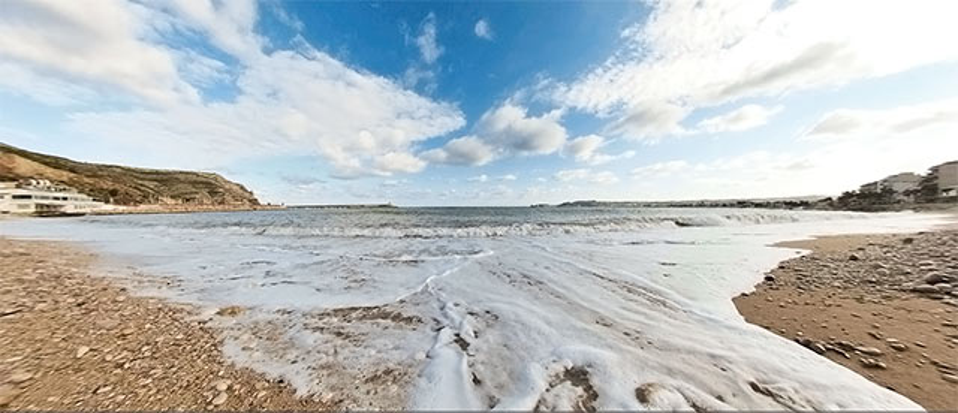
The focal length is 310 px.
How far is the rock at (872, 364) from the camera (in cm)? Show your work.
Edge pixels: (859, 362), (886, 364)
Actual size ≈ 28.2 cm
Size in pixels = √((886 - 859)² + (364 - 362)²) = 27 px
Distance from the camera = focal length · actual size / size in pixels = 310 · 28.2 / 27 = 323.8 cm
